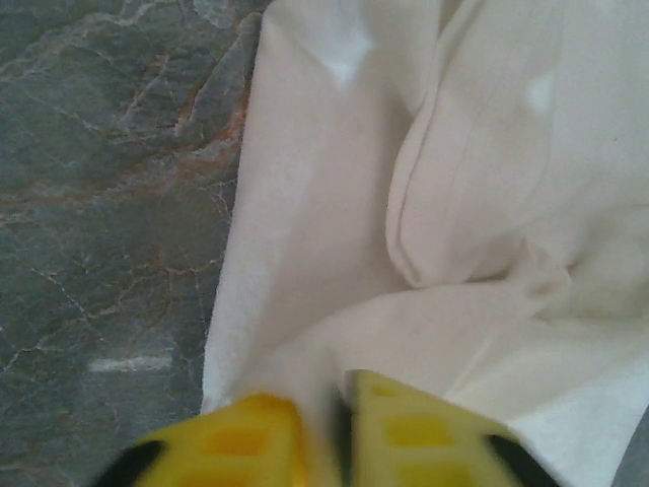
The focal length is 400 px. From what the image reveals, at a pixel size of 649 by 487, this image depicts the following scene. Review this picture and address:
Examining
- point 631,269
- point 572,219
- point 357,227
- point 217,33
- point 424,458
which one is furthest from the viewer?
point 631,269

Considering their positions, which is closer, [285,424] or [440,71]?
[285,424]

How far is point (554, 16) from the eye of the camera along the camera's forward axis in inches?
4.94

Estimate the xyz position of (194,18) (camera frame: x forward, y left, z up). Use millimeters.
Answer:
(100, 32, 57)

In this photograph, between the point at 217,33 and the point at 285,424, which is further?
the point at 217,33

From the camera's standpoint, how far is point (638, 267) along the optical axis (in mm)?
177

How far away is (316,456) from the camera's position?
73 millimetres

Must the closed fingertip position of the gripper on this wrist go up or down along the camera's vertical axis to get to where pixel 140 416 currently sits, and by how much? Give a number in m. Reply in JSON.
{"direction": "down", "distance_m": 0.023}

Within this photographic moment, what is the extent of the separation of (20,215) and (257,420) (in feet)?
0.270

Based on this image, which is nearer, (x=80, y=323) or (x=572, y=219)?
(x=80, y=323)

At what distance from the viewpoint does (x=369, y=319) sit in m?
0.135

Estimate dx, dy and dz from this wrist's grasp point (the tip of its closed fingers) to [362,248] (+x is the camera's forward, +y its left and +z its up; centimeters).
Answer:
(3.7, -1.3, 3.4)

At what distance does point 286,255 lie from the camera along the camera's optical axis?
125 millimetres

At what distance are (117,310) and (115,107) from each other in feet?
0.191

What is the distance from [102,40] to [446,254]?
11.7cm

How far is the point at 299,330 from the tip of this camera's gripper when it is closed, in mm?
38

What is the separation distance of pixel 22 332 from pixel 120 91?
7.3 centimetres

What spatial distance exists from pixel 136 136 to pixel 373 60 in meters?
0.068

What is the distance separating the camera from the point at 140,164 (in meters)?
0.107

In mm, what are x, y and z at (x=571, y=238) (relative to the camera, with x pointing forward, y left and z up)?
(157, -100, 2)

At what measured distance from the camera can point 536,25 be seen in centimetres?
12.3

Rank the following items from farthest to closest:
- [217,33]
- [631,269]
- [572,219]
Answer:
[631,269], [572,219], [217,33]

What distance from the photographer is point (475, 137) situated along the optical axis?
12.6 centimetres

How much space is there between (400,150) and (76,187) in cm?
9.1

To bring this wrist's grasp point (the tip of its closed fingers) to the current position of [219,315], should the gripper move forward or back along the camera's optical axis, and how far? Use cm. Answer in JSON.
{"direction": "forward", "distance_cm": 3.4}

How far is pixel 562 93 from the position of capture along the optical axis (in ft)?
0.440

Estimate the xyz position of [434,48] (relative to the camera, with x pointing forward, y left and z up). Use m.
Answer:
(0.114, -0.033, 0.057)
